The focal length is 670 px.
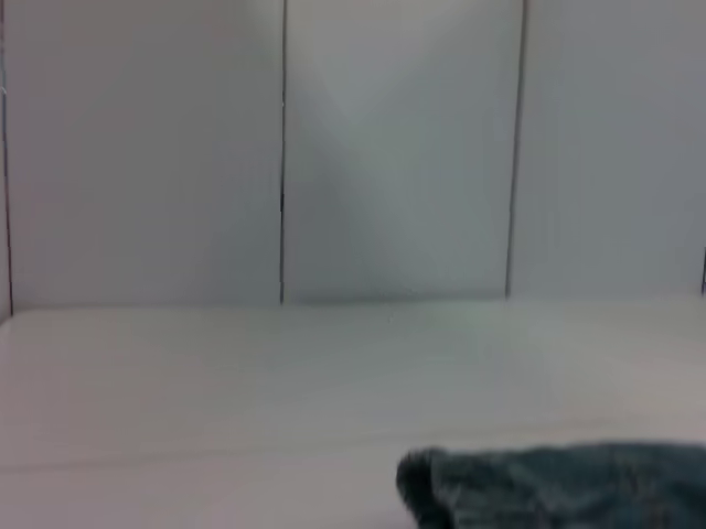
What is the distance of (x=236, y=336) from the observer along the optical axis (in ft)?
2.641

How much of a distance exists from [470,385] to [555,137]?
1.954 ft

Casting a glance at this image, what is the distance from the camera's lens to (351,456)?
1.488 ft

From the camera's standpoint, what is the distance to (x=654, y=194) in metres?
1.160

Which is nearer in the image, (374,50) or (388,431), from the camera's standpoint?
(388,431)

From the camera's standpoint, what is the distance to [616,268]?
3.832 feet

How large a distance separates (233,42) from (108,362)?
47.7cm

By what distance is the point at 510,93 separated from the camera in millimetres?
1044

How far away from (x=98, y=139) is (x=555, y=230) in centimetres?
71.9

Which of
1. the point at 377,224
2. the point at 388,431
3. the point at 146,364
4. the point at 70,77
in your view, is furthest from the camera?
the point at 377,224

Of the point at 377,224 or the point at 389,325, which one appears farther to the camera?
the point at 377,224

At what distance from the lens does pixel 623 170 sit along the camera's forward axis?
44.55 inches

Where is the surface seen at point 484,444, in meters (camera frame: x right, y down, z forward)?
(0.100, 0.127, 0.483)

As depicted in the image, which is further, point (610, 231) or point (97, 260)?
point (610, 231)

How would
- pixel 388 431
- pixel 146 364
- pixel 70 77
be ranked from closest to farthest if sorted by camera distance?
pixel 388 431
pixel 146 364
pixel 70 77

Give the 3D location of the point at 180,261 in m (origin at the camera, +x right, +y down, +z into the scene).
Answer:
(-0.238, -0.009, 0.970)

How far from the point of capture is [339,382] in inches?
24.65

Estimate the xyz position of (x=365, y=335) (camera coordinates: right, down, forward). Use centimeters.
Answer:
(2.5, 8.4, 82.7)

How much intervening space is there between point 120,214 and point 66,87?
0.580 ft

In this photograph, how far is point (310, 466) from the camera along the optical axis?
0.435 metres

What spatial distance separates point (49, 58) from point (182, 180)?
22.3cm

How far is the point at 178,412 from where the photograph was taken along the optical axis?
536 mm

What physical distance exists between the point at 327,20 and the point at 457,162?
11.32 inches
